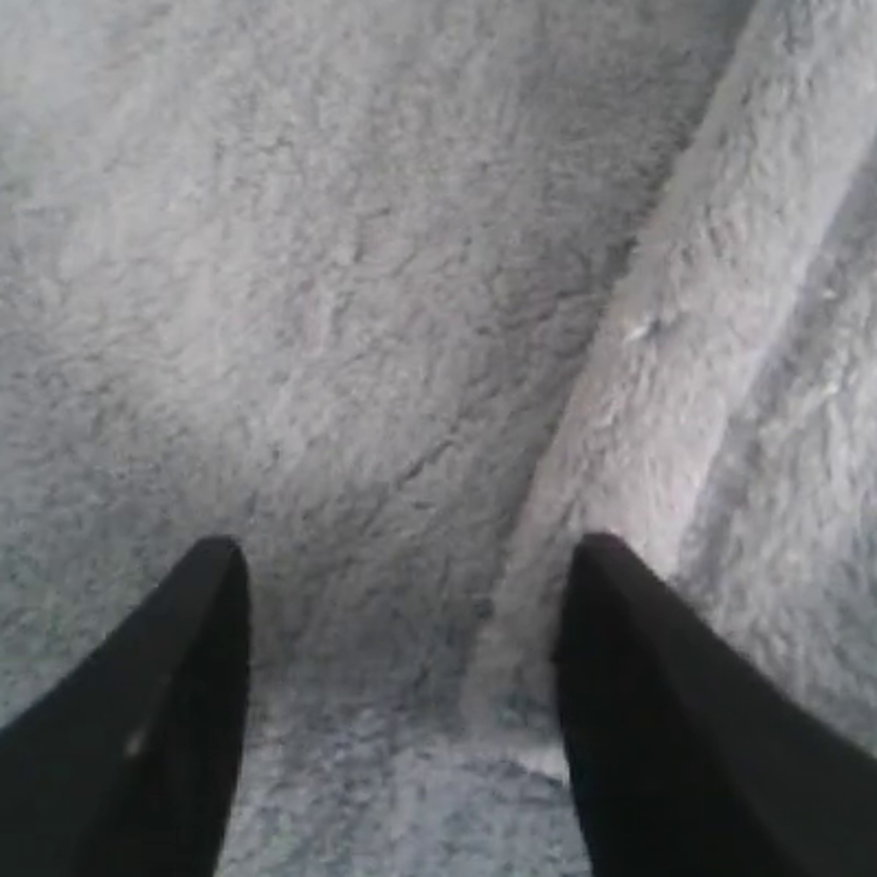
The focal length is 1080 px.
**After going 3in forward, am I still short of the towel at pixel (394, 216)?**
no

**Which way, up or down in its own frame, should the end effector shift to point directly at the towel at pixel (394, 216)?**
up

